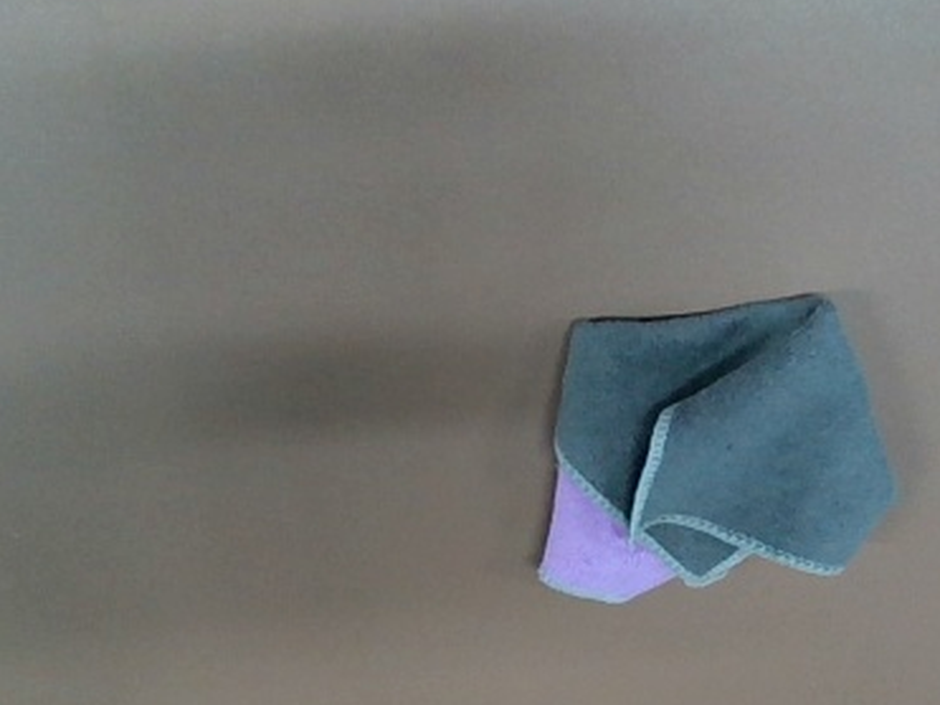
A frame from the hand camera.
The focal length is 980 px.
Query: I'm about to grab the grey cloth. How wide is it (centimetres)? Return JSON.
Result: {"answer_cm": 13.2}
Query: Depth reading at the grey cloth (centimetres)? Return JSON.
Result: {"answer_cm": 39.2}
